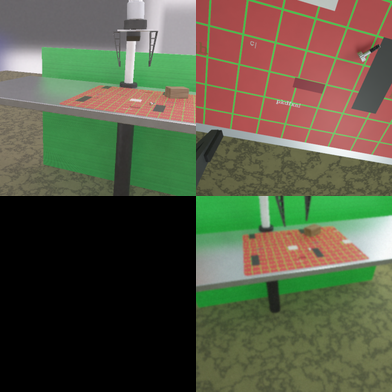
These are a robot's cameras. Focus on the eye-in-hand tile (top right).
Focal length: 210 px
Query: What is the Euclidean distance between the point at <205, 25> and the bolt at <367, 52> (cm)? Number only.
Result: 17.6
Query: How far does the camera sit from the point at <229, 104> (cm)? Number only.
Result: 27.4
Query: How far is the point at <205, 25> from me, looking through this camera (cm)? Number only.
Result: 22.5
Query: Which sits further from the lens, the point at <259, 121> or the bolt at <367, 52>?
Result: point at <259, 121>
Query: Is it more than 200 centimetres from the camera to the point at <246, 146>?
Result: nope
